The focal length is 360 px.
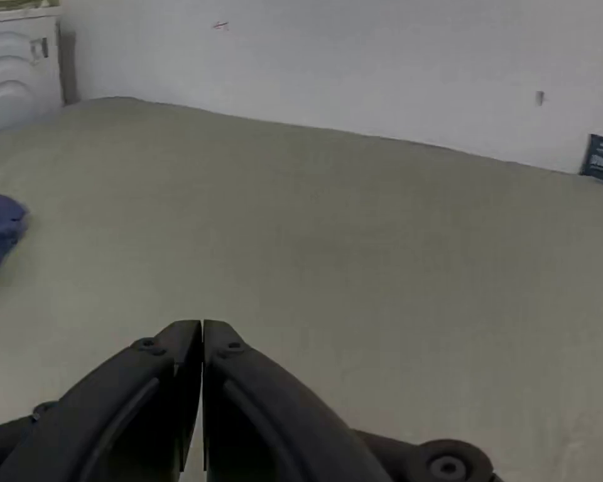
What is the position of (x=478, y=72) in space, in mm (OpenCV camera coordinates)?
(511, -416, 847)

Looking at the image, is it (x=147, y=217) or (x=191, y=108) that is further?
(x=191, y=108)

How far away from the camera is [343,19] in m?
0.83

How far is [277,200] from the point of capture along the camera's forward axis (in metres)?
0.55

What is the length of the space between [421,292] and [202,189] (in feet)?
1.18

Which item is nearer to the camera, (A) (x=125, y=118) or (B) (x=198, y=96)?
(A) (x=125, y=118)

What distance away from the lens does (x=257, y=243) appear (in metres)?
0.45

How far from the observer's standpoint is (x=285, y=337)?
0.34m

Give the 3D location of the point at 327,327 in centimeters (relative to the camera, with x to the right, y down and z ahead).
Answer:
(2.8, 8.6, 35.3)

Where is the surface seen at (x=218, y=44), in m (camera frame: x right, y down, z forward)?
(-0.225, -0.580, 0.926)

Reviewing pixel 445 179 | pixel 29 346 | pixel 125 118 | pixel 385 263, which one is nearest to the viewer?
pixel 29 346

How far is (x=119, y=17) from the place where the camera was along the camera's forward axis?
35.89 inches

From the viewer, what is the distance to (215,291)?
36.9 centimetres

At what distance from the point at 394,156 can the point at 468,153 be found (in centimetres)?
27.6

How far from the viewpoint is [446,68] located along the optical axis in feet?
2.82

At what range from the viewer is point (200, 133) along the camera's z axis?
0.78 metres

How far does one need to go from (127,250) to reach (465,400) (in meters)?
0.40

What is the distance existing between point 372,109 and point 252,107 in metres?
0.36

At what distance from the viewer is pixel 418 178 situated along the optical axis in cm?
70.7

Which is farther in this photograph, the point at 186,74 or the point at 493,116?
the point at 186,74

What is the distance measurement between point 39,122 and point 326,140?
0.78 meters

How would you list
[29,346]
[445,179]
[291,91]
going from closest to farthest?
[29,346]
[445,179]
[291,91]

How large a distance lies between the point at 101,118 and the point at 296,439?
983 mm
